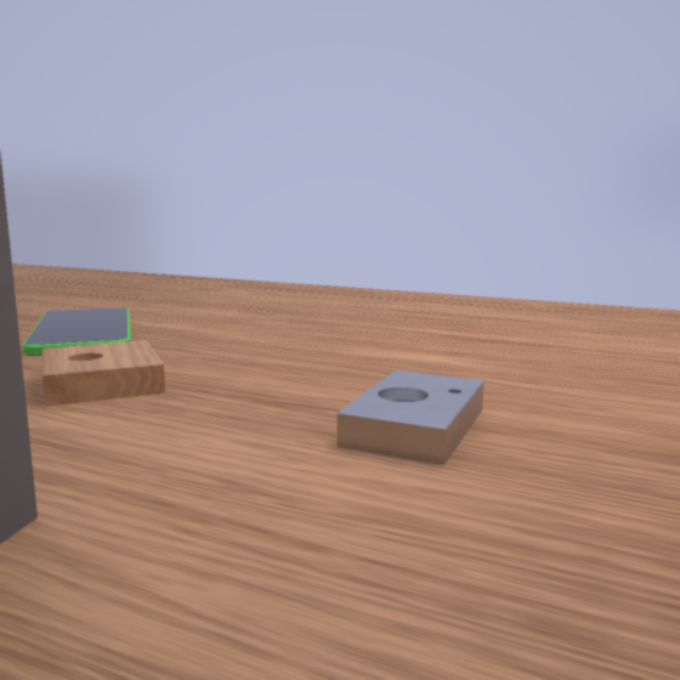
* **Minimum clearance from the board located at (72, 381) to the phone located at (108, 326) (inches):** 2 in
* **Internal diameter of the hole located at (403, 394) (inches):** 1 in
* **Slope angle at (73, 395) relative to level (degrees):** 90 degrees
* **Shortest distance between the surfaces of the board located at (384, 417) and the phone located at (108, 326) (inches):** 8 in
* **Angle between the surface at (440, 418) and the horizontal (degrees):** 0 degrees
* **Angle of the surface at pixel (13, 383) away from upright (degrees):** 0 degrees
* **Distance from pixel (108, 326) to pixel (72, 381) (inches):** 7 in
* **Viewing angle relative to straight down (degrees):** 78 degrees
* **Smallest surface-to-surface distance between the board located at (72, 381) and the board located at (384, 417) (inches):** 5 in
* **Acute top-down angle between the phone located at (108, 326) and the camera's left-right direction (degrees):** 72 degrees
